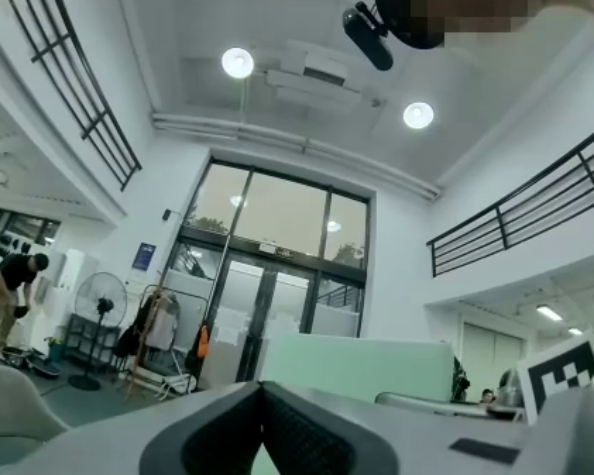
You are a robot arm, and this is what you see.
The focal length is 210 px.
Prompt: Relative to point (164, 382), how far back does point (270, 267) sit, in metres? Reply in plain English.
Response: Around 1.41 m deeper.

Prompt: In terms of distance to the camera, which is greater: point (85, 190) or point (136, 200)? Reply in plain English.
Response: It would be point (136, 200).

Prompt: Give me the depth of point (385, 105). Report lengths in metres. Reply in plain English.
Response: It's about 3.66 m away.

Prompt: Find the distance between point (333, 96) and the camera. Report lengths in metres. Reply in plain English.
Response: About 3.29 m.

